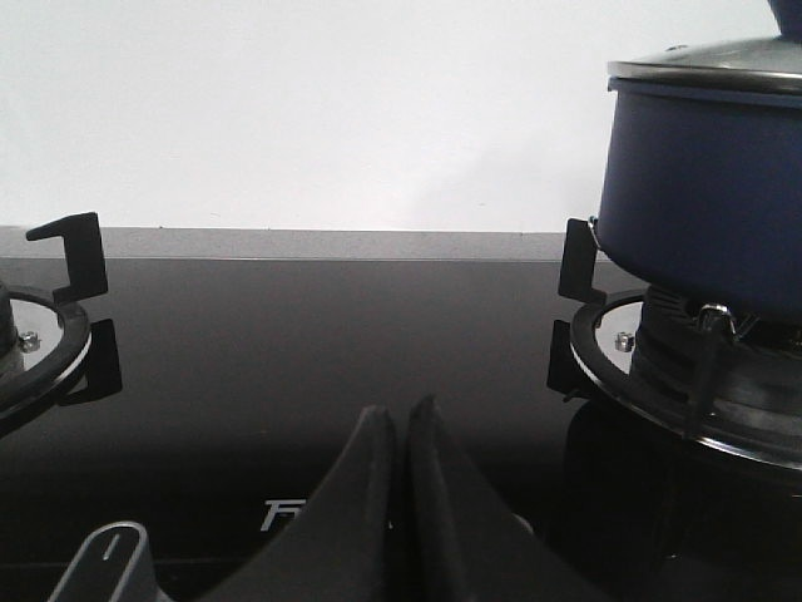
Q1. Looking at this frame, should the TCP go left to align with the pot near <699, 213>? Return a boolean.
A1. false

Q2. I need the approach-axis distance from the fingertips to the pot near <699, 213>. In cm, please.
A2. 14.0 centimetres

